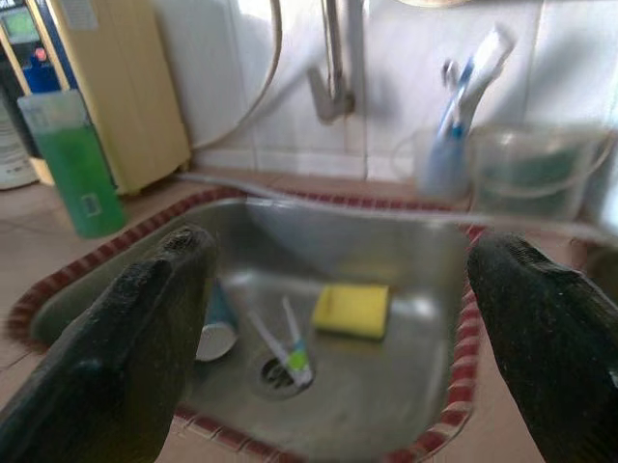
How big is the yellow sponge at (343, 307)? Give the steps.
Real span ≈ 9.3 cm
Edges: (317, 304), (386, 313)
Span in the image = √((386 − 317)² + (313 − 304)²) = 70 px
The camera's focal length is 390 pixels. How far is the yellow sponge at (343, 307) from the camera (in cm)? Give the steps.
Depth = focal length × real span / span in the image = 390 × 9.3 / 70 = 51.8 cm
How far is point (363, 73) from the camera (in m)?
0.503
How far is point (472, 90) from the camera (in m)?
0.387
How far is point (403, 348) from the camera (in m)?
0.474
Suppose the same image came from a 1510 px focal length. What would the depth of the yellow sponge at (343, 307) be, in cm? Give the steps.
Depth = focal length × real span / span in the image = 1510 × 9.3 / 70 = 200.6 cm
